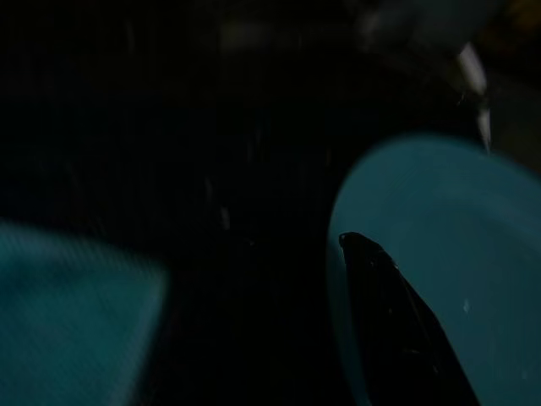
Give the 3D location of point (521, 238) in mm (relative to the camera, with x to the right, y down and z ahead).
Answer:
(150, 22, 204)

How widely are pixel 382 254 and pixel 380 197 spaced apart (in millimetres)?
78

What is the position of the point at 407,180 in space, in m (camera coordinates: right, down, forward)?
(0.072, -0.011, 0.183)

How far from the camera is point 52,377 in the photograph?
103 millimetres

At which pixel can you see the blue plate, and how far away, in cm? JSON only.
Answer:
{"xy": [456, 245], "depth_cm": 18.0}

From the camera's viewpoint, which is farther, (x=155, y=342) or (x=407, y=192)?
(x=407, y=192)

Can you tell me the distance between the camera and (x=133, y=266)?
0.419 ft

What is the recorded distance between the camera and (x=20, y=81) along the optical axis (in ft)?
0.553

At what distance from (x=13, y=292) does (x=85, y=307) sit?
0.075 ft

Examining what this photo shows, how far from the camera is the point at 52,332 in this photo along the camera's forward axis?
4.30 inches

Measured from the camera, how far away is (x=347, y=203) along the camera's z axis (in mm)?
162

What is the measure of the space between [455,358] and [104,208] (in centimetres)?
13.3

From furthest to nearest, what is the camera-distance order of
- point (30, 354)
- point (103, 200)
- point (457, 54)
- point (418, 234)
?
point (457, 54)
point (418, 234)
point (103, 200)
point (30, 354)

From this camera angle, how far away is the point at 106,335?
4.41 inches

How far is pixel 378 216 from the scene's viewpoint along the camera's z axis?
0.525ft

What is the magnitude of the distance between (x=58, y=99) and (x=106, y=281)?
0.340 feet

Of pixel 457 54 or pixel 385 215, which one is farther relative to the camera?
pixel 457 54

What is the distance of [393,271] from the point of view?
0.284ft
